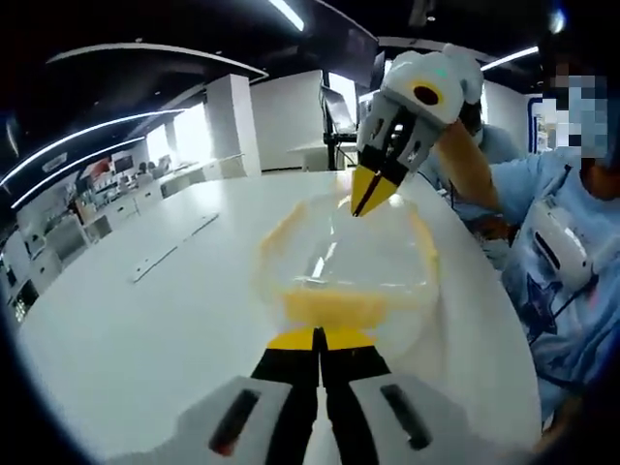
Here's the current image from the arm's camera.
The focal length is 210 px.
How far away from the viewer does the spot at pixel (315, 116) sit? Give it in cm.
Roughly 411.4 cm
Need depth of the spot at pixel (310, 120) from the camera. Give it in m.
Roughly 4.168 m
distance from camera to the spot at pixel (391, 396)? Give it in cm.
Roughly 4.5 cm
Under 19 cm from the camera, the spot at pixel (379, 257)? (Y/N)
N
